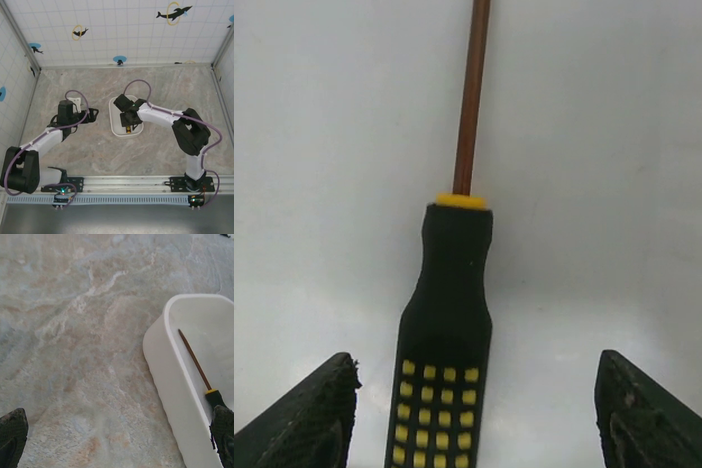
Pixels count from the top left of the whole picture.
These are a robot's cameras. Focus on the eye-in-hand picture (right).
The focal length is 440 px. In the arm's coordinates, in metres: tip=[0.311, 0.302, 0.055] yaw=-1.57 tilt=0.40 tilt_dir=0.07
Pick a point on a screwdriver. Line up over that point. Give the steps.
Screwdriver: pixel (444, 317)
Where the gripper would land: (478, 350)
Gap right in the image ≈ -0.008 m
Gap up in the image ≈ 0.008 m
Image right, in the arm's axes = (cos(yaw), sin(yaw)) = (cos(-1.57), sin(-1.57)) = (0.001, -1.000)
Image up, in the arm's axes = (-sin(yaw), cos(yaw)) = (1.000, 0.001)
Move = gap right · image right + gap up · image up = -0.008 · (0.001, -1.000) + 0.008 · (1.000, 0.001) = (0.008, 0.008) m
Goal = tip + move = (0.311, 0.302) + (0.008, 0.008) = (0.319, 0.310) m
Distance to move = √(0.008² + 0.008²) = 0.011 m
Lined up already (within 0.02 m)? 0.011 < 0.02, so yes
